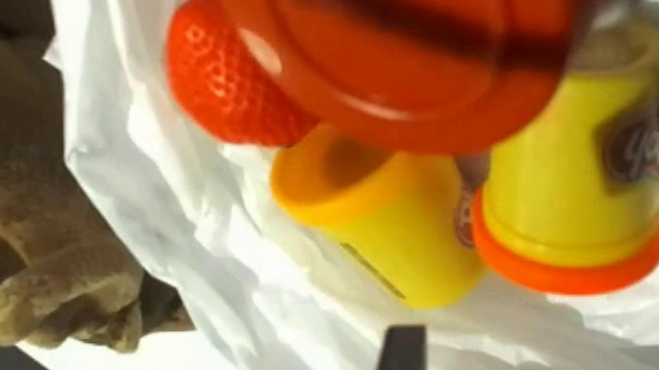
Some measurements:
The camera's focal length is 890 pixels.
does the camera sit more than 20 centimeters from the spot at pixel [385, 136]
no
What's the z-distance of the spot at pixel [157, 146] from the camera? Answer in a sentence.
The z-distance from the camera to the spot at pixel [157, 146] is 10.3 inches.
